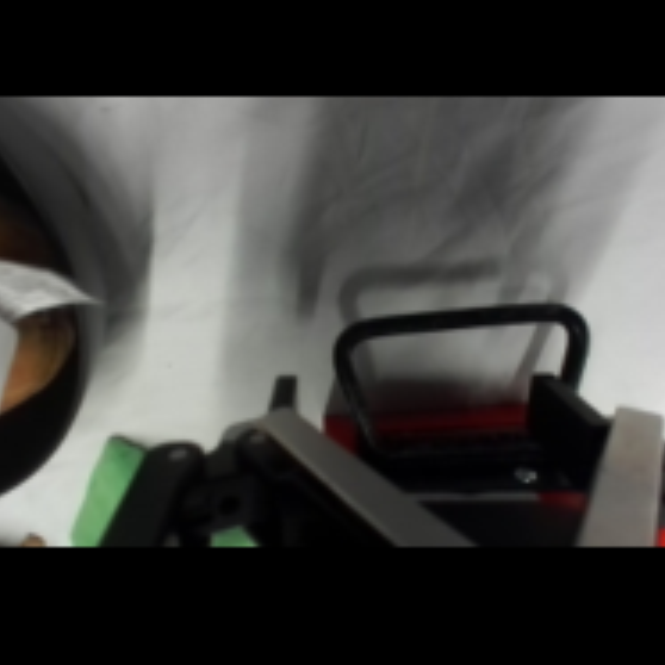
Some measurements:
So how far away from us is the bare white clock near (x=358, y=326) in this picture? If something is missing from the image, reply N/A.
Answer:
N/A
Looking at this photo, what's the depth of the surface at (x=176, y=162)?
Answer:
about 173 millimeters
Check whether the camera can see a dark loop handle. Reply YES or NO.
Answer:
YES
